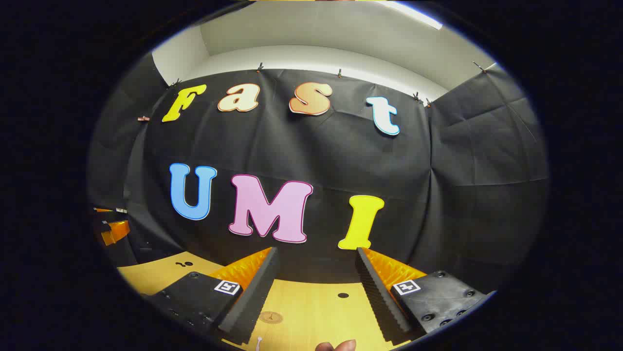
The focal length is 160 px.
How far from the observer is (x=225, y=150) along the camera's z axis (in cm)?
61.5

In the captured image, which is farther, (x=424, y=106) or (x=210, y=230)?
(x=424, y=106)

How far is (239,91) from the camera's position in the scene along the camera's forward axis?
0.648 meters

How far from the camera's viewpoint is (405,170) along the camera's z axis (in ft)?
2.275

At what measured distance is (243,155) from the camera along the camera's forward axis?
24.67 inches

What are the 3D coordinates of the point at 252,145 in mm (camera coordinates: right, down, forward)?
(-261, -174, 633)

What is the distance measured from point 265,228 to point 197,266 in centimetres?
54.4

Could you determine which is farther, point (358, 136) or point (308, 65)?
point (308, 65)

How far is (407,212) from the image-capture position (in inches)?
26.56

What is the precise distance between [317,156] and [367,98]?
530 millimetres

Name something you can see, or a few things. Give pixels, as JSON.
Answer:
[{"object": "coaster", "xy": [271, 317]}, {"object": "toothbrush", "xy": [258, 345]}]

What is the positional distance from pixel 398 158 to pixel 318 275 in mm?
782

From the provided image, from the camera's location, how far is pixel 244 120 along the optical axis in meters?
0.631

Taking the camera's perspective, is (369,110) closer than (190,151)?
No

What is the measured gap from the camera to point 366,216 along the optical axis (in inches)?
25.57

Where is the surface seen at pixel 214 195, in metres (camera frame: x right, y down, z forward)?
(-0.440, 0.074, 0.605)

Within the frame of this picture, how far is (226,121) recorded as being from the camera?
0.618 metres

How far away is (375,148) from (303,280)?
82.4 cm
